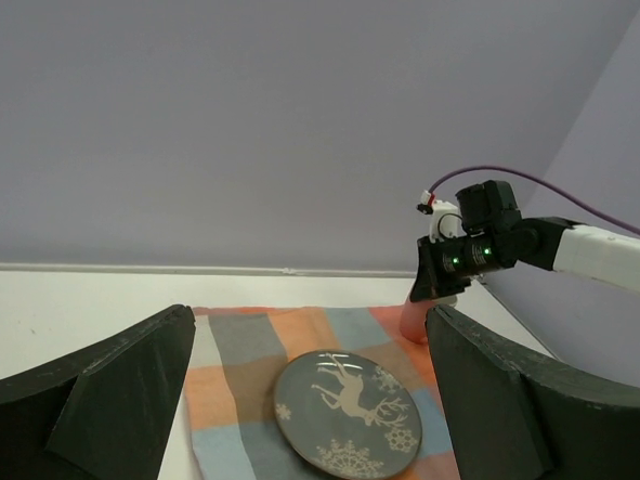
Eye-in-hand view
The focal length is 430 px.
Input: How far laterally do the gripper fingers have to travel to be aligned with the checkered cloth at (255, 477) (meters)?
Output: 0.075 metres to the left
Input: what is distance of the checkered cloth to the camera
Report lengths in meters.
Output: about 0.473 metres
